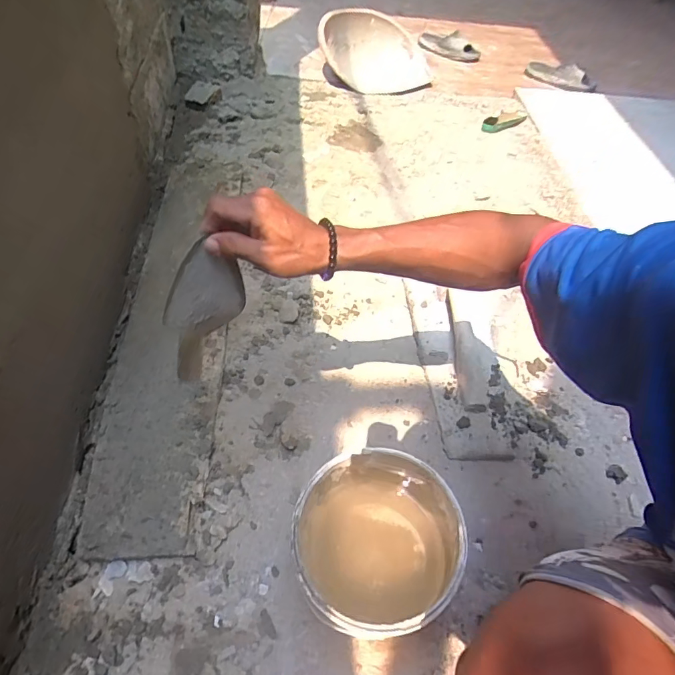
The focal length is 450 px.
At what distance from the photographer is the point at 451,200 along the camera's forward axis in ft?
3.973

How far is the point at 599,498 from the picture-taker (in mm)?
702

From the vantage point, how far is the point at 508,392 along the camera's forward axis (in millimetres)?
808

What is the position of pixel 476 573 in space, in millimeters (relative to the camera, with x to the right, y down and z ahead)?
(193, 326, 627)

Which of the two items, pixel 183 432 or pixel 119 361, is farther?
pixel 119 361

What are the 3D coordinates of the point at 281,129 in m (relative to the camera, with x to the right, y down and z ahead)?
(-0.166, -0.619, 1.352)

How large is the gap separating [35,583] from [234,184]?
2.775 feet

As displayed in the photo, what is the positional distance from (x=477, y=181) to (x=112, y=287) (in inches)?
37.84

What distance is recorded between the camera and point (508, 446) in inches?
28.63

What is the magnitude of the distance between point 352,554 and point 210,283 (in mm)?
396

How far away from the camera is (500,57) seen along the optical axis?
6.301ft

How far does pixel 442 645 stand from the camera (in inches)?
22.49

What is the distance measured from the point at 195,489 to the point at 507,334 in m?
0.636

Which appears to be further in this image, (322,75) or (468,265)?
(322,75)

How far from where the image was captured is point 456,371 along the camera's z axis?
0.801 meters

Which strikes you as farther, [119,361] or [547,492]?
[119,361]

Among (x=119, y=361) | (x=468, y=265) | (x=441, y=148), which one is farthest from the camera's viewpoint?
(x=441, y=148)

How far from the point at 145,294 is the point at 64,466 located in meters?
0.340

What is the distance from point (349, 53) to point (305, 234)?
1716 mm

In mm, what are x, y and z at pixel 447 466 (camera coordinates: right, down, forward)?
(173, 202, 713)

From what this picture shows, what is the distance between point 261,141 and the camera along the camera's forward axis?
128.7 centimetres

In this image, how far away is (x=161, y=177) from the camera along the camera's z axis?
43.83 inches

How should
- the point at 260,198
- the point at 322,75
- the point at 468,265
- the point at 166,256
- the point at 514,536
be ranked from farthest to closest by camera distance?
1. the point at 322,75
2. the point at 166,256
3. the point at 514,536
4. the point at 468,265
5. the point at 260,198
